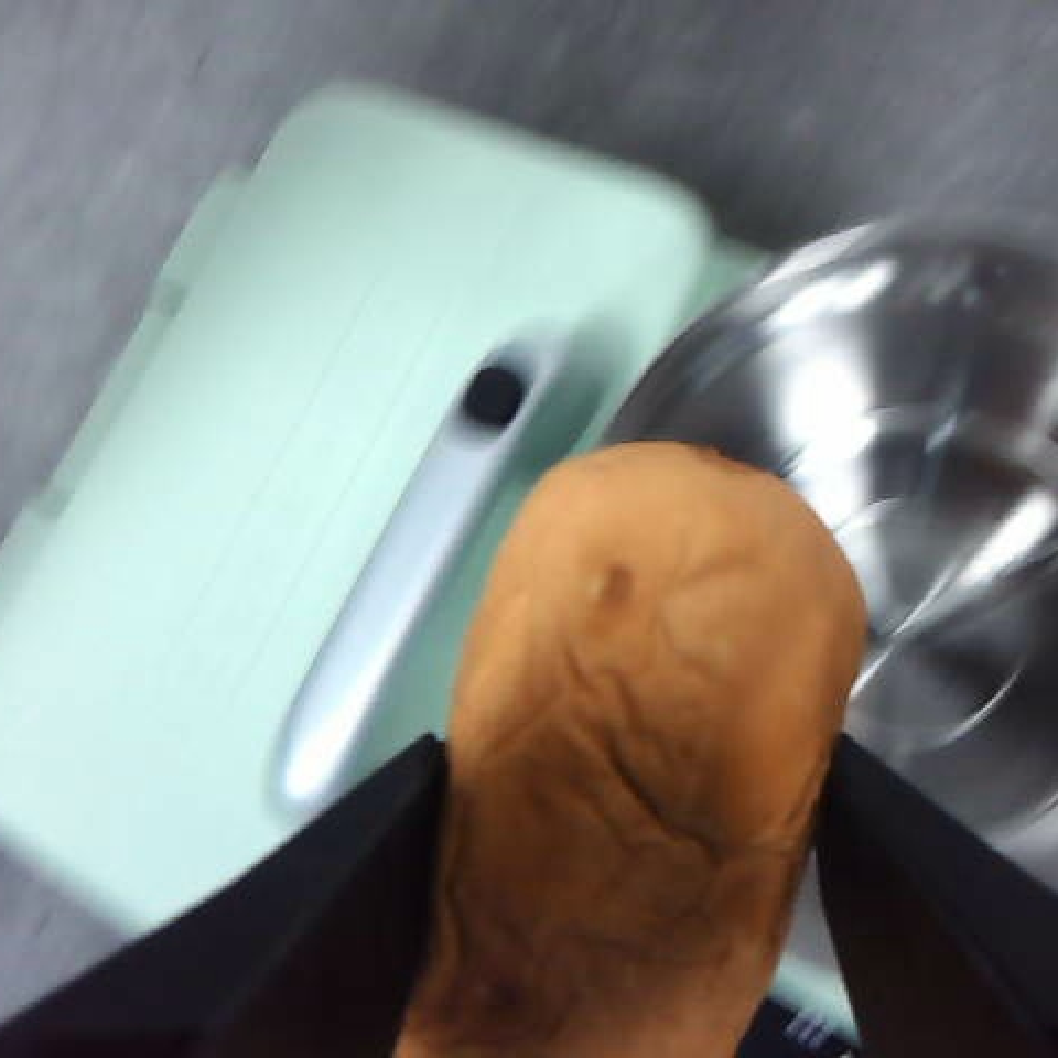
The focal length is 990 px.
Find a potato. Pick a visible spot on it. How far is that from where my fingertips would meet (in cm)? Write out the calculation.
Where the fingertips would meet: pixel (629, 764), depth: about 12.3 cm
Potato: pixel (649, 730), depth: about 10.1 cm
Forward = object depth - fingertip depth = 10.1 - 12.3 = -2.2 cm
Right of the fingertips: about 0.2 cm
Down from the fingertips: about -0.9 cm
Distance = sqrt(forward^2 + right^2 + down^2) = sqrt((-2.2)^2 + 0.2^2 + (-0.9)^2) = 2.4 cm
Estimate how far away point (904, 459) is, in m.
0.243
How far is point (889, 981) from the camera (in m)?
0.092
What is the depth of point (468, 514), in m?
0.244
